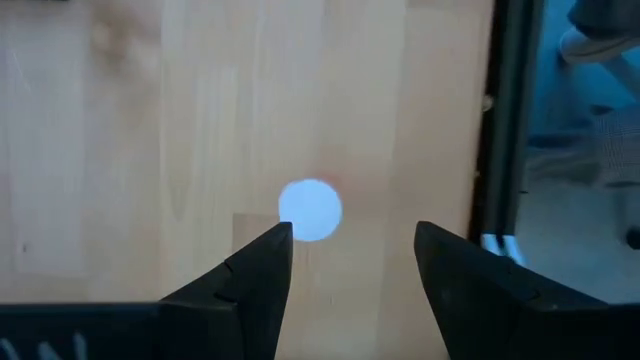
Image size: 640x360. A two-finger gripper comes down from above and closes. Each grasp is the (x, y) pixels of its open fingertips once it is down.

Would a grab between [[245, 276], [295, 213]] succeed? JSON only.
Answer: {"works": false, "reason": "finger_hits_object"}

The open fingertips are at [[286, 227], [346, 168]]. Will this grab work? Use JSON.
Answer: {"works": true}

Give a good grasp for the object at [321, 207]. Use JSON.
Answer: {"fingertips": [[268, 184], [360, 210]]}

